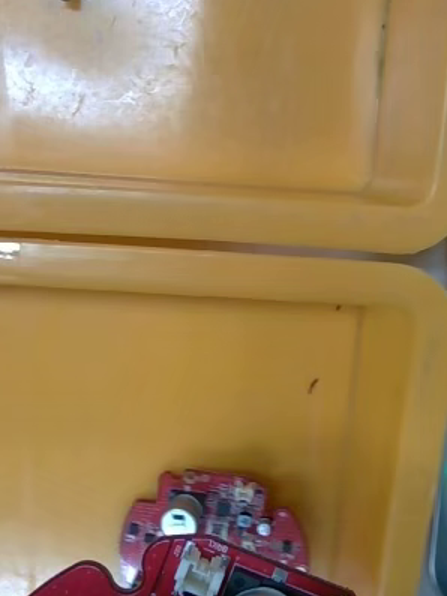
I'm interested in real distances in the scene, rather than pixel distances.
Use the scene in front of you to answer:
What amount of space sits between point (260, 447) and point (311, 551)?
0.063m

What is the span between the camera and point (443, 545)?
0.255m

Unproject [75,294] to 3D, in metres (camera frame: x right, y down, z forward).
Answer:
(-0.064, -0.001, 0.261)

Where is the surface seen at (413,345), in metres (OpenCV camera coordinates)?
(0.066, 0.016, 0.200)

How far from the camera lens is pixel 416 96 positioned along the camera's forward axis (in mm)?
209

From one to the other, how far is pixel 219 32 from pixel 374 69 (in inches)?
2.55

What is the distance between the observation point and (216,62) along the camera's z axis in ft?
0.811

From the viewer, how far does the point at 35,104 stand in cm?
25.0

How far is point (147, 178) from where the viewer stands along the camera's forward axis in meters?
0.254

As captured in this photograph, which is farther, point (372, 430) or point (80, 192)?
point (372, 430)

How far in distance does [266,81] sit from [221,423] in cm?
15.0

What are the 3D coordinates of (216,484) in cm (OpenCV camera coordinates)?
(-0.3, 8.6, 26.7)

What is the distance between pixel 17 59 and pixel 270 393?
17.5cm

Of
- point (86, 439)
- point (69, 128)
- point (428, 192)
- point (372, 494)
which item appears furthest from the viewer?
point (86, 439)

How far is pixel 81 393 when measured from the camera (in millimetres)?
269

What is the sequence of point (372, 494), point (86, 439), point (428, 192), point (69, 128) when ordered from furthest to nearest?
1. point (86, 439)
2. point (69, 128)
3. point (372, 494)
4. point (428, 192)

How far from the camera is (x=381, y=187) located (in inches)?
9.25

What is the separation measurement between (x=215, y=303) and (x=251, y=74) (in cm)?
9.6

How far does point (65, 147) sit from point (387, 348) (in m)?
0.155

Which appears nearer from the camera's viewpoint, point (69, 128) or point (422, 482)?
point (422, 482)

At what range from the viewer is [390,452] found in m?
0.214

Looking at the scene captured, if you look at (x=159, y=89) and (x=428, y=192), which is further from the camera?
(x=159, y=89)

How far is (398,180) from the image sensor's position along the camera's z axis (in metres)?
0.222
